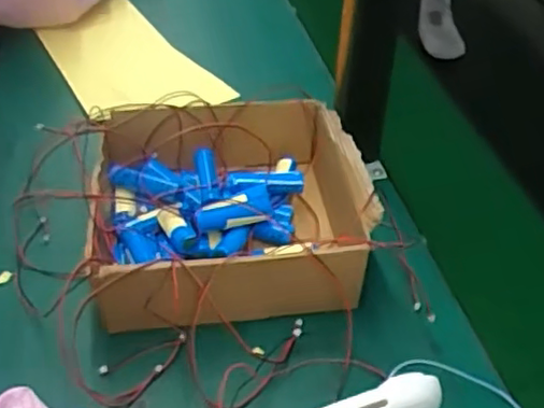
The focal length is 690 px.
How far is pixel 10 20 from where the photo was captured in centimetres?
83.4

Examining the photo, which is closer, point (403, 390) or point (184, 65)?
point (403, 390)

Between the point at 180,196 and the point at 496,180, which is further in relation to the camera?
the point at 496,180

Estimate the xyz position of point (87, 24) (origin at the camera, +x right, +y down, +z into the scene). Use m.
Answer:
(-0.241, -0.236, 0.905)

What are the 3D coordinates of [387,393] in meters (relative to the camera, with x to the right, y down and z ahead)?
(0.073, 0.120, 0.437)

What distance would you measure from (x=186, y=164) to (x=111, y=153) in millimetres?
71

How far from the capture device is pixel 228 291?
0.508 meters

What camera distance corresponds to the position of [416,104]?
0.967 meters

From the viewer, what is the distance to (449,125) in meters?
0.962

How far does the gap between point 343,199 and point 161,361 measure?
8.33 inches

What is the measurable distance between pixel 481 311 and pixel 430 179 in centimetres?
18.8

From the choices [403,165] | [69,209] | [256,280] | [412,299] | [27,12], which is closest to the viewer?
[256,280]

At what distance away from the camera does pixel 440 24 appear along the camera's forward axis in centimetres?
91.0

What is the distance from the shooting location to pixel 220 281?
1.636 ft

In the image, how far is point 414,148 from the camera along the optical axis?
94.5cm

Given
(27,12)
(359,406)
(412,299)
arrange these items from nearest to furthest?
(359,406), (412,299), (27,12)

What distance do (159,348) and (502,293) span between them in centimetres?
55.3

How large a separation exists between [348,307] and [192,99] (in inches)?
9.41

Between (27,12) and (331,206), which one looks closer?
(331,206)

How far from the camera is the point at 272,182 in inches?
24.25

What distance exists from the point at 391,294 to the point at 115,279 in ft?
0.722

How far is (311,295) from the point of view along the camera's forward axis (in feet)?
1.754

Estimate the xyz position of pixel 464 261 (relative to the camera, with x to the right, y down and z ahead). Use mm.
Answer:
(258, 76, 912)
